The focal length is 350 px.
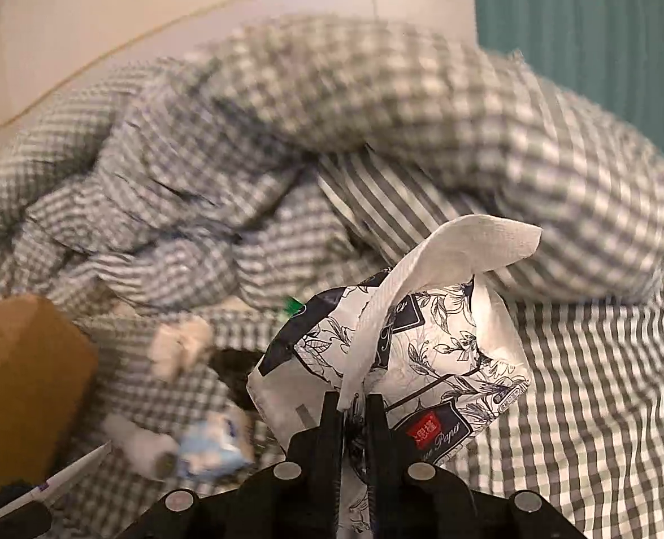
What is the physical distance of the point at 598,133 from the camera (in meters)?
0.174

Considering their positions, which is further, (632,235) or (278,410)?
(632,235)

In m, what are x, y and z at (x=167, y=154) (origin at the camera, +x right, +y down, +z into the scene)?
(-0.193, -0.139, 0.365)

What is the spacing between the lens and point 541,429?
0.236 meters

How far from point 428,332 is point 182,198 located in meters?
0.369

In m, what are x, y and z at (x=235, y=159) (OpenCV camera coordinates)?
(-0.107, -0.124, 0.367)

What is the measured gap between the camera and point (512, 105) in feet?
0.558

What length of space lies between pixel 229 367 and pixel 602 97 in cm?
158.9

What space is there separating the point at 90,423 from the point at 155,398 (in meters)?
0.103

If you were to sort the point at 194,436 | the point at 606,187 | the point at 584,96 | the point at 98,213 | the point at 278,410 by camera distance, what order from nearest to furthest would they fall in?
the point at 278,410 < the point at 606,187 < the point at 194,436 < the point at 98,213 < the point at 584,96

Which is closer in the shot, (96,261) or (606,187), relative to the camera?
(606,187)

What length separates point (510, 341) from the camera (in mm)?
136

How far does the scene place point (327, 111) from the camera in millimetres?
257

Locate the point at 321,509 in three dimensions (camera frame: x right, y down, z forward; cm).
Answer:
(-0.3, 5.2, 6.3)

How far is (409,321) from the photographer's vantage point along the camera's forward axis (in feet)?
0.434

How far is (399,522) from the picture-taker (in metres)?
0.058

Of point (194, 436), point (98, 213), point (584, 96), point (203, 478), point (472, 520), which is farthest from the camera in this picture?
point (584, 96)

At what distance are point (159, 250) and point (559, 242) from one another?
482 mm

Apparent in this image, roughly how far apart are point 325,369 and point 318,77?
0.718 ft

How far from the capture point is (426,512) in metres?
0.060

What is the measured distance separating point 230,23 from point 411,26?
3.601 ft

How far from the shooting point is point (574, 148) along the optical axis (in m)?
0.163

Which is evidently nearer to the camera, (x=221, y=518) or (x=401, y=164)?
(x=221, y=518)
